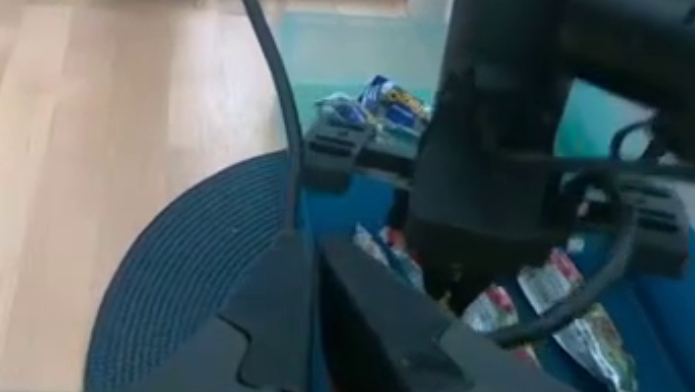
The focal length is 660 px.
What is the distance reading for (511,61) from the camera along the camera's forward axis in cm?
29.0

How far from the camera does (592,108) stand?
57.1 centimetres

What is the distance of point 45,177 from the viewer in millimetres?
469

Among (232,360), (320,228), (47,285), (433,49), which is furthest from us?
(433,49)

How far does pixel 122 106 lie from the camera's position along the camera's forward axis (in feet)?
1.770

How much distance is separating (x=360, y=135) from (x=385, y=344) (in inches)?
11.25

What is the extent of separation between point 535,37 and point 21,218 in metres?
0.358

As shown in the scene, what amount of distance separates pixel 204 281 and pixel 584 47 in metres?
0.283

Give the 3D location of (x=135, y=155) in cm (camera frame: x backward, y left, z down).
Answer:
(-50.5, 17.0, -3.2)

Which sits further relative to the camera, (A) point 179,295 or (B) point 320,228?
(B) point 320,228

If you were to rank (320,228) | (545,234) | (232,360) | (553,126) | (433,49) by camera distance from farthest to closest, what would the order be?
(433,49) > (320,228) > (553,126) > (545,234) > (232,360)

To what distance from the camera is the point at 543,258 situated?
0.287 metres

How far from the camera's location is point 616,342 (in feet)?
1.471

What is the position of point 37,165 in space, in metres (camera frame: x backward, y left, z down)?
(-0.475, 0.238, -0.023)

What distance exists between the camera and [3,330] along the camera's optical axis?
383 millimetres

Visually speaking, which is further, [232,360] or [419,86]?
[419,86]

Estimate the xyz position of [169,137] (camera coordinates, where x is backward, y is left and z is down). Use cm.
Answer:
(-52.8, 14.8, -4.9)

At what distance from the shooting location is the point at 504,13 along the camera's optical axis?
280mm

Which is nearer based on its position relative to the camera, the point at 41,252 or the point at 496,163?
the point at 496,163

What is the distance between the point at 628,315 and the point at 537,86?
270mm

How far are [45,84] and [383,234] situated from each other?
0.317m

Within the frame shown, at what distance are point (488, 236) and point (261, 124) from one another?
32.2 cm

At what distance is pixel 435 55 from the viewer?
63.0 cm
